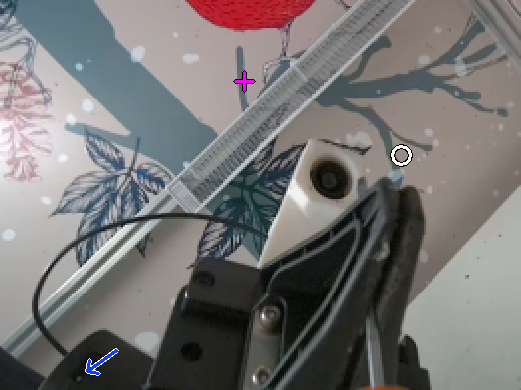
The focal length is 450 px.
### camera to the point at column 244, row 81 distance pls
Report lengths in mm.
718 mm

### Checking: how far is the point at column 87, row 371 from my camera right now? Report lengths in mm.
227 mm

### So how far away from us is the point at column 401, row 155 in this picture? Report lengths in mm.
712 mm

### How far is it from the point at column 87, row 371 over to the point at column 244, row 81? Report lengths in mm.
549 mm

